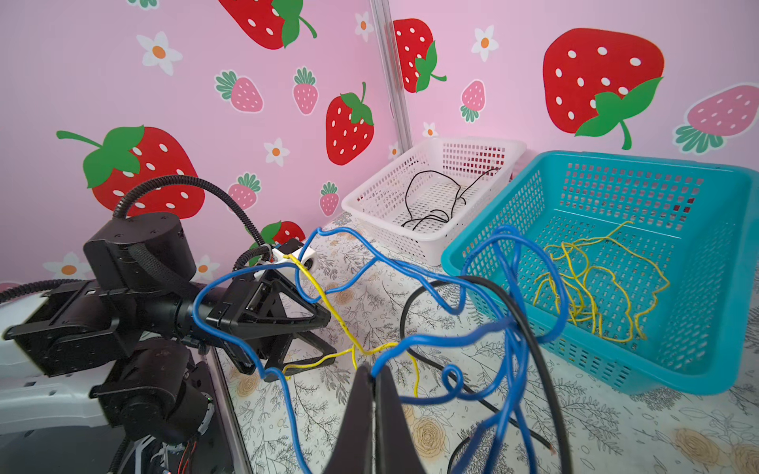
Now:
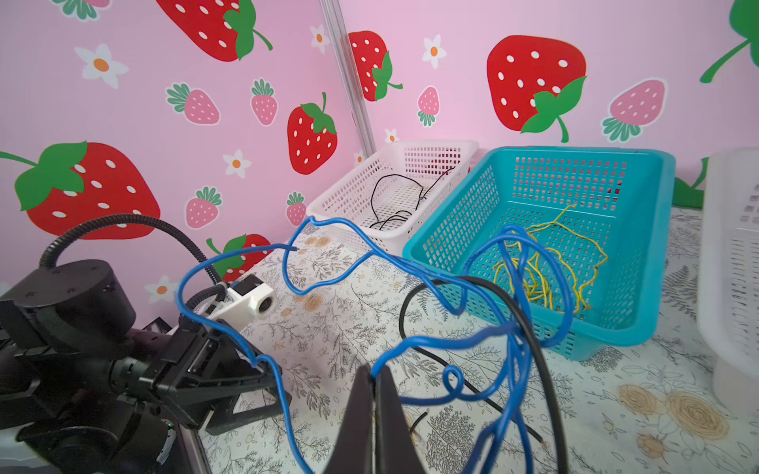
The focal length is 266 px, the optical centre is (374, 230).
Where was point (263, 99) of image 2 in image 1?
[305, 88]
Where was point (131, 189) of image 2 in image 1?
[179, 172]
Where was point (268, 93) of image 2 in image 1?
[309, 82]
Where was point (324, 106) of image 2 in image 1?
[363, 96]
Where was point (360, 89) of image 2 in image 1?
[400, 79]
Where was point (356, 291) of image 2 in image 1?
[387, 290]
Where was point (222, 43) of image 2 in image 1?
[269, 30]
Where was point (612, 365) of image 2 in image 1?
[668, 404]
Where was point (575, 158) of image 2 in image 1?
[638, 169]
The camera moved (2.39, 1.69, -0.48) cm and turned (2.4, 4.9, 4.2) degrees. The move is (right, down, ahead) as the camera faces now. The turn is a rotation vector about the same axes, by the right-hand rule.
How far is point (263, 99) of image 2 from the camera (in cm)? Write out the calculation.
Match in image 1: (305, 88)
Lens distortion: small, but non-square pixels can throw off triangulation
Depth: about 65.6 cm
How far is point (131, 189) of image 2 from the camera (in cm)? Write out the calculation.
Match in image 1: (179, 172)
Lens distortion: small
Without the rotation = (179, 172) rotated by (-2.4, -4.9, -4.2) degrees = (140, 196)
Disparity in x = 140 - 131 = 9 px, too small to triangulate
Depth: about 52.2 cm
